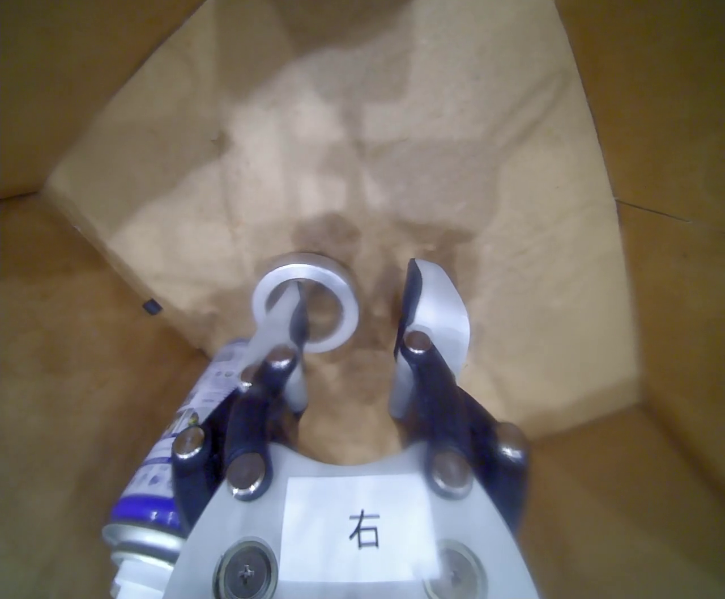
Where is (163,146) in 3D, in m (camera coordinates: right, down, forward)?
(-0.078, -0.059, 0.108)

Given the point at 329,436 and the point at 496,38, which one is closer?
the point at 496,38

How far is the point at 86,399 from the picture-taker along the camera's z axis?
0.109 m

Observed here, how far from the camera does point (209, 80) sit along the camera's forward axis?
0.097m

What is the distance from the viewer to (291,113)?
0.101 metres

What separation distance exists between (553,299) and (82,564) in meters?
0.219

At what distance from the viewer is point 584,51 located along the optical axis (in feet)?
0.273

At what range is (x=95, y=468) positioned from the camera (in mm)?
100

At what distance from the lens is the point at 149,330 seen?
0.145 m

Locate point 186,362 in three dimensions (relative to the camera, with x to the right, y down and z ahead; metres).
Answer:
(-0.096, 0.040, 0.153)

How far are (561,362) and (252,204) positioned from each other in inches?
7.20

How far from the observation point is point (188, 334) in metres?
0.155

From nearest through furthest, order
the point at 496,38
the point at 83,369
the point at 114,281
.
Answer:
1. the point at 496,38
2. the point at 83,369
3. the point at 114,281

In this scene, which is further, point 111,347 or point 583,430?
point 583,430

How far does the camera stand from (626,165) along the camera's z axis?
0.094 meters

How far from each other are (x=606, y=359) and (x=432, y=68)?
175 mm
